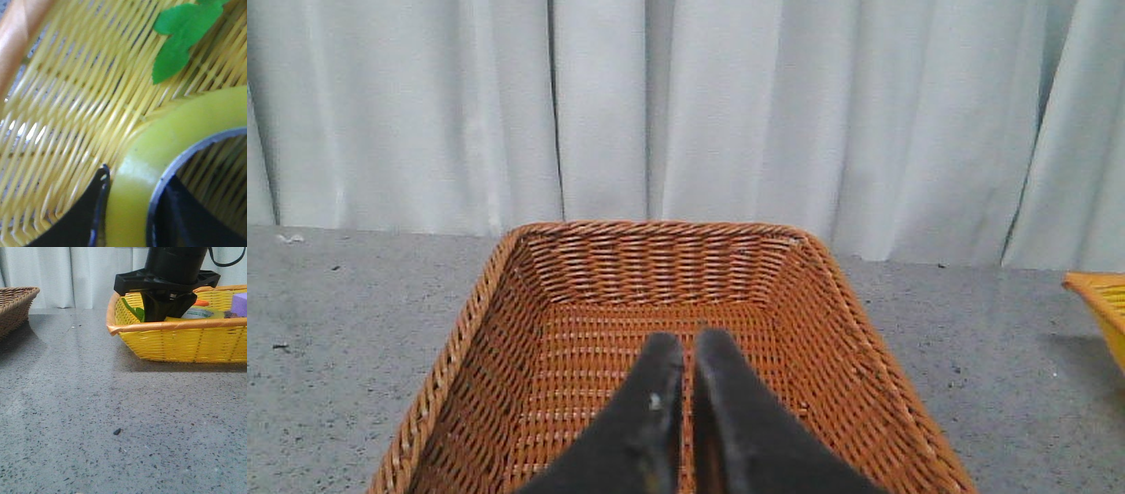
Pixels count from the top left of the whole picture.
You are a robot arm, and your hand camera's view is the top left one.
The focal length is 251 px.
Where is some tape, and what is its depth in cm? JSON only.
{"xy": [187, 134], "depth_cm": 8.6}
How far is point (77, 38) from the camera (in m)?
0.11
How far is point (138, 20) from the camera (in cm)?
13.7
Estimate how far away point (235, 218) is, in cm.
15.1
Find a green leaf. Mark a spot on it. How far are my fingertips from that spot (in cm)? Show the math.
Where the fingertips would meet: pixel (129, 186), depth: about 11.7 cm
Green leaf: pixel (183, 34), depth: about 14.1 cm
Ahead = object depth - fingertip depth = 14.1 - 11.7 = 2.4 cm
Right of the fingertips: about 3.0 cm
Down from the fingertips: about -7.9 cm
Total distance = sqrt(ahead^2 + right^2 + down^2) = sqrt(2.4^2 + 3.0^2 + (-7.9)^2) = 8.8 cm
